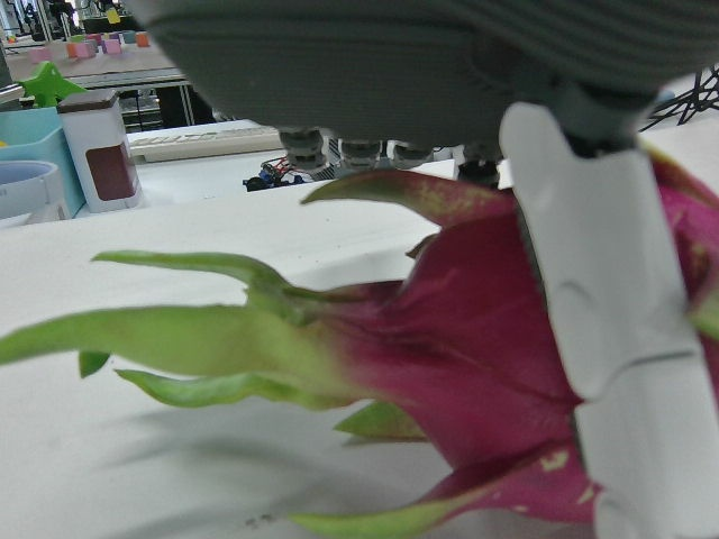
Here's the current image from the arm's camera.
> Point (461,216): less than 0.2 m from camera?
Yes
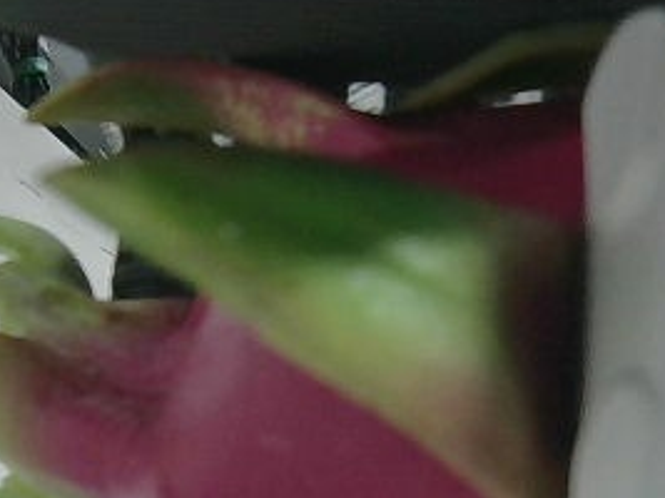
> Point (88,387): less than 0.26 m from camera?
Yes
